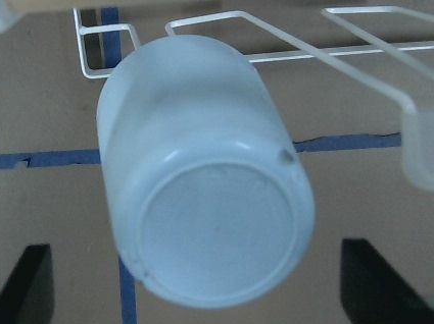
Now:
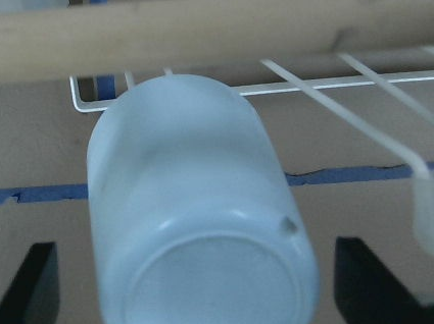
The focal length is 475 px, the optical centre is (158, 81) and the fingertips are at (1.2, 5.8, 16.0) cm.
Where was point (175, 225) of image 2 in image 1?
[182, 154]
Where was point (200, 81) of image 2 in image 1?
[203, 40]
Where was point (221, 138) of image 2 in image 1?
[224, 84]
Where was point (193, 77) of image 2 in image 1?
[196, 37]
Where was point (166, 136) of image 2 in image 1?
[174, 82]
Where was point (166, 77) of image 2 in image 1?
[170, 37]
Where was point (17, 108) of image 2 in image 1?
[28, 75]
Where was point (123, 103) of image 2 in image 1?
[131, 60]
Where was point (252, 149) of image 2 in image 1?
[253, 94]
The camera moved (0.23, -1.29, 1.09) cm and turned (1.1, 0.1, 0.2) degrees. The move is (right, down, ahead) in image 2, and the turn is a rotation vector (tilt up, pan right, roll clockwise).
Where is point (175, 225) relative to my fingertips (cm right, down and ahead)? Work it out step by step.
Match in image 1: (182, 154)
Lens distortion: small
With the camera's turn undone = (182, 154) rotated by (-1.1, -0.1, -0.2) degrees = (182, 163)
Disparity in y = 163 - 225 = -62 px
Pixels from centre = 163 - 81 = 82 px
Depth = (focal length * move down - pixels from centre * move ahead) / disparity = (475 * (-1.29) - 82 * 1.09) / (-62) = (-612.75 - 89.38) / (-62) = -702.13 / (-62) = 11.3 cm
Right of the camera = (x - centre x) * depth / focal length = (175 - 158) * 11.3 / 475 = 0.4 cm
Down from the camera = (y - centre y) * depth / focal length = (225 - 81) * 11.3 / 475 = 3.4 cm
From the fingertips = (right, down, depth) - fingertips = (0.4, 3.4, 11.3) - (1.2, 5.8, 16.0) = (-0.8, -2.4, -4.7) cm
Is that point where the fingertips would close? no
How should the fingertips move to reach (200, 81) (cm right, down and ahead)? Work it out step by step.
Match in image 1: (203, 40)
Lens distortion: small
With the camera's turn undone = (203, 40) rotated by (-1.1, -0.1, -0.2) degrees = (202, 49)
Disparity in y = 49 - 81 = -32 px
Pixels from centre = 49 - 81 = -32 px
Depth = (focal length * move down - pixels from centre * move ahead) / disparity = (475 * (-1.29) - (-32) * 1.09) / (-32) = (-612.75 - (-34.88)) / (-32) = -577.87 / (-32) = 18.1 cm
Right of the camera = (x - centre x) * depth / focal length = (200 - 158) * 18.1 / 475 = 1.6 cm
Down from the camera = (y - centre y) * depth / focal length = (81 - 81) * 18.1 / 475 = 0.0 cm
From the fingertips = (right, down, depth) - fingertips = (1.6, 0.0, 18.1) - (1.2, 5.8, 16.0) = (0.4, -5.8, 2.1) cm
Is that point where the fingertips would close? no
